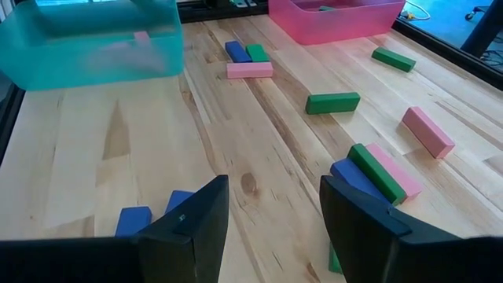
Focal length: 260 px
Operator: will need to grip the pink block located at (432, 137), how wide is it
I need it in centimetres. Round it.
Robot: Looks like 3 centimetres.
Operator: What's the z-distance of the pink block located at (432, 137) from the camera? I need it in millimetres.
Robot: Looks like 320 millimetres.
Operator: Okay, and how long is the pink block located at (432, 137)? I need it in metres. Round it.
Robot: Around 0.07 metres, longest side.
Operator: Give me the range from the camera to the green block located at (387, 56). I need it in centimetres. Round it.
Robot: 47 centimetres, roughly.
